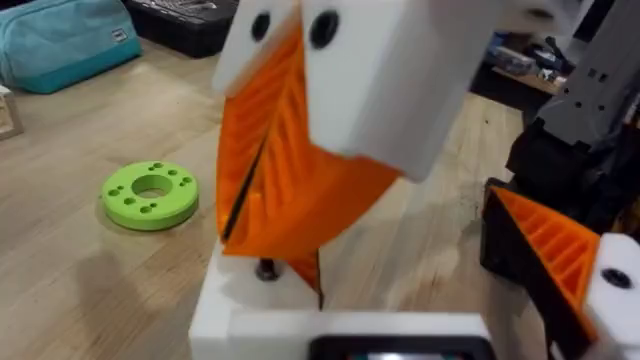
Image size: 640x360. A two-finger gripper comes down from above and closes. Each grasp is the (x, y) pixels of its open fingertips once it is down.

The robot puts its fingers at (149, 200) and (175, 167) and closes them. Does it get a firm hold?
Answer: Yes

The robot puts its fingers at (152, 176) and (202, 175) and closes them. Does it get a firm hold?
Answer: No

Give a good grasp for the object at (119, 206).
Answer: [[151, 194], [203, 226]]

